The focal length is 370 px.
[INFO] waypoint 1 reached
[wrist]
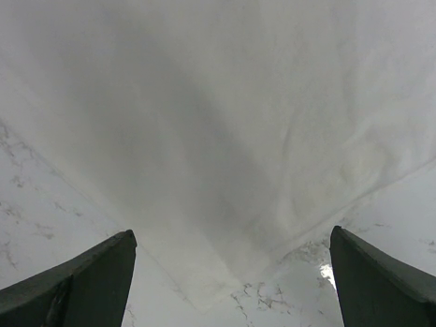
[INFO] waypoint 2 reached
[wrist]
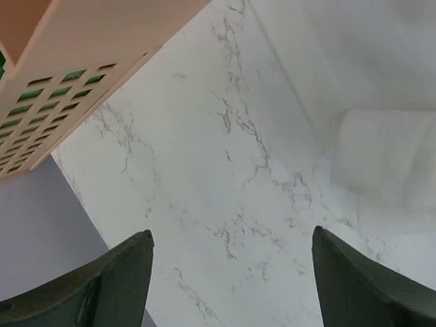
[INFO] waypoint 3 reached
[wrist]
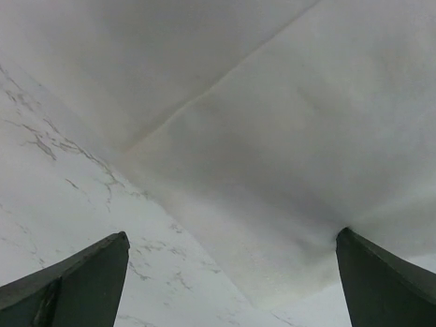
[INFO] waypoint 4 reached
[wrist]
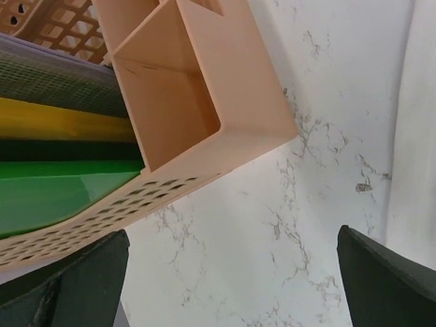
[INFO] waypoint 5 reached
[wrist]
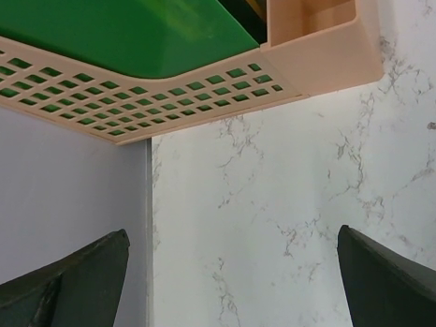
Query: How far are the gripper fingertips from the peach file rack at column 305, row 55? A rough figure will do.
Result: I'd put it at 18 cm.
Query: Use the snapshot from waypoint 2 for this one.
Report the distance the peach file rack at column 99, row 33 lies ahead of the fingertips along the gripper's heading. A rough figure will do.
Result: 8 cm.
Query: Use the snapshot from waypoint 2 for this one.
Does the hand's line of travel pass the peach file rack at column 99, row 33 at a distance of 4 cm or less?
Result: No
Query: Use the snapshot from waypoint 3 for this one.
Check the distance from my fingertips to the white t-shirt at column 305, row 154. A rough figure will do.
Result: Something like 5 cm.
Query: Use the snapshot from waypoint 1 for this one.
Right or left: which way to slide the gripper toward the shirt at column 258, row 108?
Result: Right, as far as I can tell.
